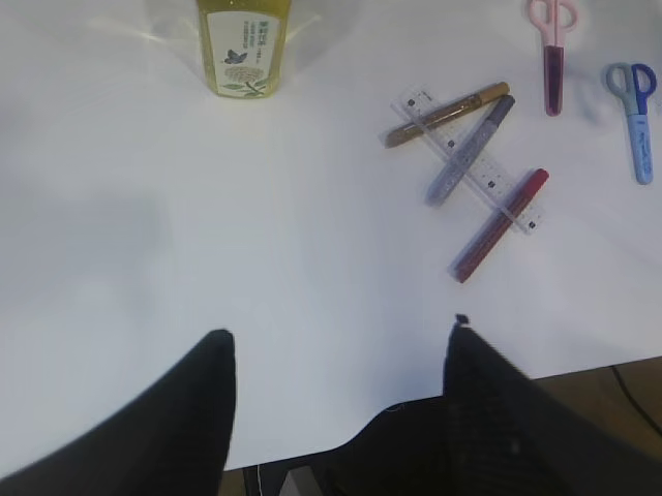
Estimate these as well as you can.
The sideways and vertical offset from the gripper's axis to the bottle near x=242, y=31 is 6.0 cm left and 7.5 cm up.
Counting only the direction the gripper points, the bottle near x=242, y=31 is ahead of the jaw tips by 24.3 cm.
